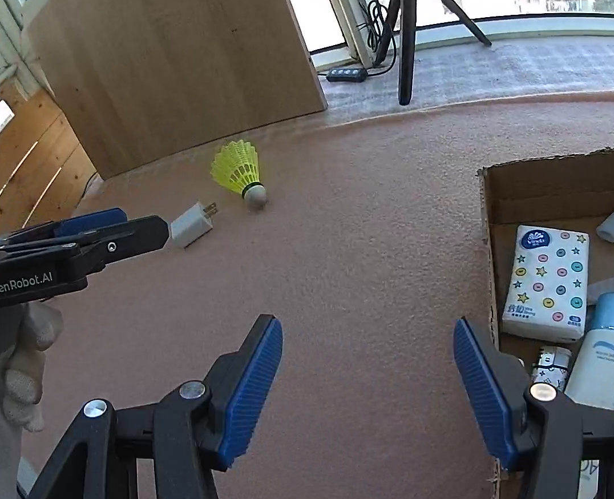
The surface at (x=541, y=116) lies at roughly 29 cm from the camera.
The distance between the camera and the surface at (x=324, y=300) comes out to 29 cm.
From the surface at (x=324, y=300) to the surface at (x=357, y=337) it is 5 cm.
